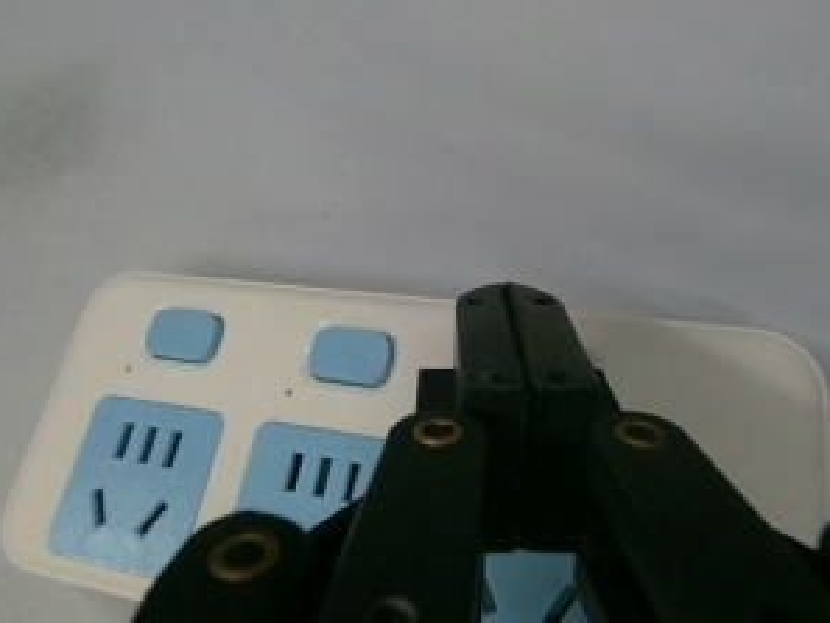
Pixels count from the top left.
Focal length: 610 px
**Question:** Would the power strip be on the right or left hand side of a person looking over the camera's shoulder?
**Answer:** Left.

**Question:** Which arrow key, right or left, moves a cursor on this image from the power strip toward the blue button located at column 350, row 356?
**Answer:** Right.

